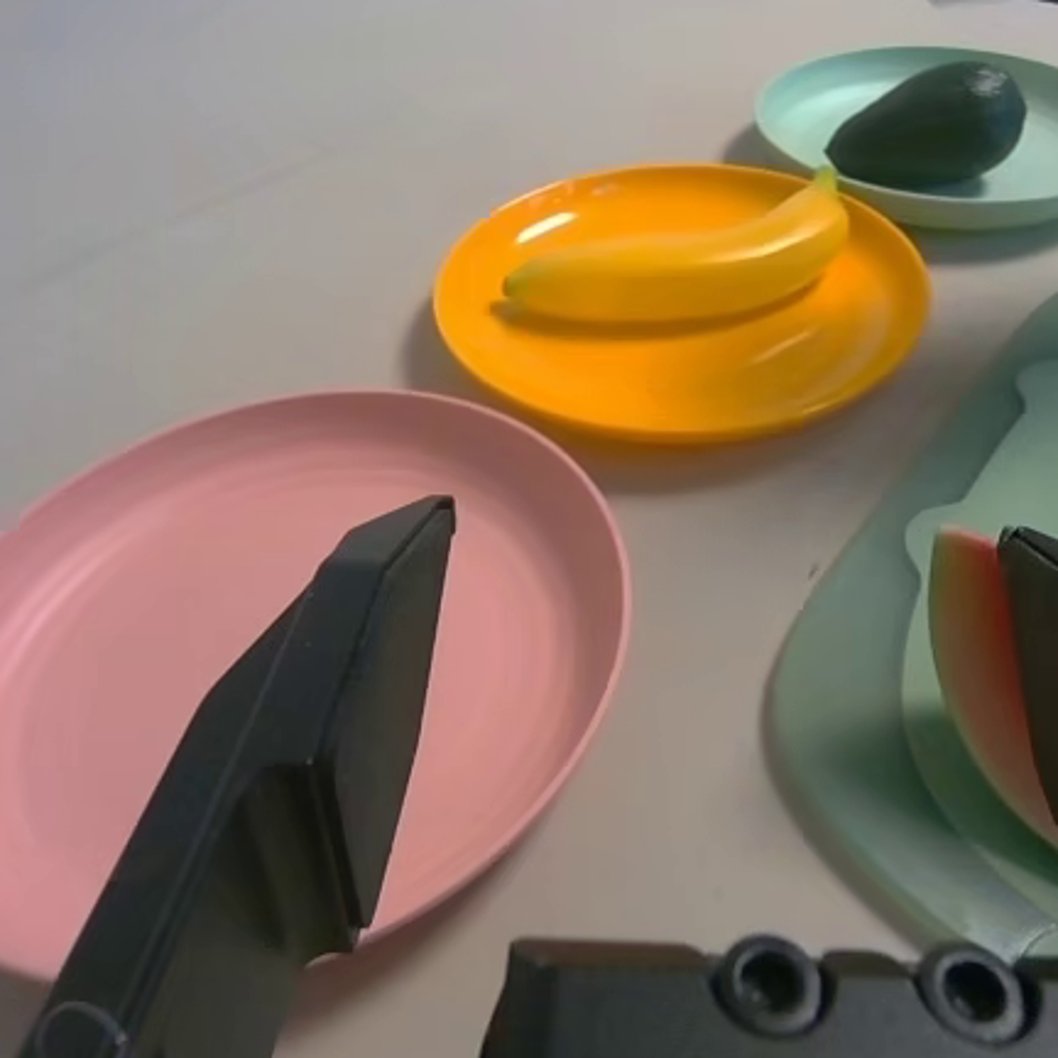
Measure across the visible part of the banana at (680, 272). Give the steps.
True size ≈ 13.6 cm
Endpoints: (545, 315), (847, 221)
Size in pixels = √((847 - 545)² + (315 - 221)²) = 316 px
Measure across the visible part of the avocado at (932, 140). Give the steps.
True size ≈ 5.2 cm
Endpoints: (904, 83), (953, 182)
Size in pixels = √((953 - 904)² + (182 - 83)²) = 110 px
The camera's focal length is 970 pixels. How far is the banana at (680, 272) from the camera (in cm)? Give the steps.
Depth = focal length · true size / size in pixels = 970 · 13.6 / 316 = 41.7 cm
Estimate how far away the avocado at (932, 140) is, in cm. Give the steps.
Depth = focal length · true size / size in pixels = 970 · 5.2 / 110 = 45.9 cm
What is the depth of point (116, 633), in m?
0.283
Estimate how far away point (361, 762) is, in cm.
8.9
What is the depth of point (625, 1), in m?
0.694
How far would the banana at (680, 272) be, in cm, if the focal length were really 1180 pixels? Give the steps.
Depth = focal length · true size / size in pixels = 1180 · 13.6 / 316 = 50.8 cm
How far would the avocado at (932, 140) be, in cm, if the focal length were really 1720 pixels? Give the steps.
Depth = focal length · true size / size in pixels = 1720 · 5.2 / 110 = 81.3 cm
